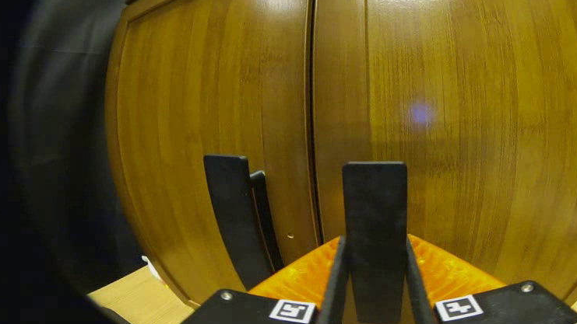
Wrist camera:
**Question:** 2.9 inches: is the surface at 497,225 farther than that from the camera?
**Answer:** Yes

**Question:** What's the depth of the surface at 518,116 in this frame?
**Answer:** About 4.4 inches

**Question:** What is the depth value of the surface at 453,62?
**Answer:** About 4.8 inches

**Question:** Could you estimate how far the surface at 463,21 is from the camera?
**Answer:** About 4.3 inches

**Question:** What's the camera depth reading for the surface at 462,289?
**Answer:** About 2.8 inches

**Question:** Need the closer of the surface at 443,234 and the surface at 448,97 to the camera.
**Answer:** The surface at 448,97

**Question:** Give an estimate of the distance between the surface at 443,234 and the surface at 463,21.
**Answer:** About 7.1 inches

